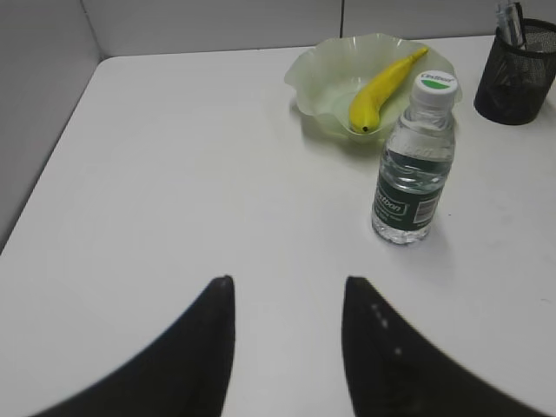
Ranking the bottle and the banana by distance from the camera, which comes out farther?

the banana

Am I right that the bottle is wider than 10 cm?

no

